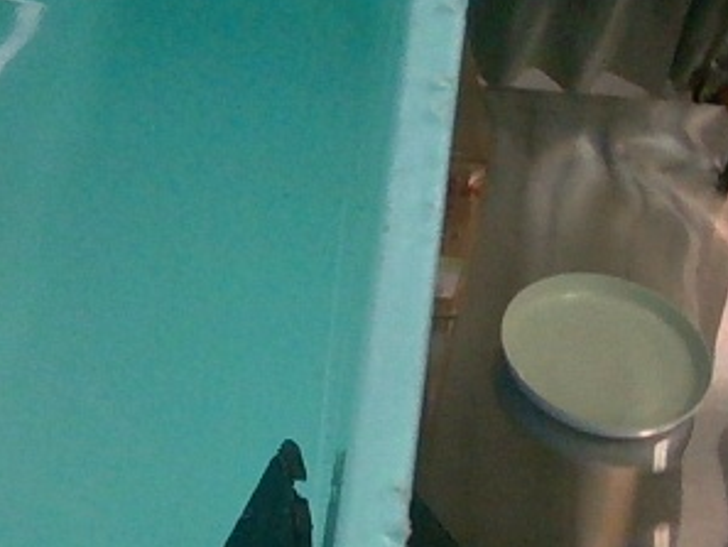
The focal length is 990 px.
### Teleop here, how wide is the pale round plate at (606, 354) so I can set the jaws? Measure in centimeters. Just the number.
19.1

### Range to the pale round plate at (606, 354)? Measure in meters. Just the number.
0.923

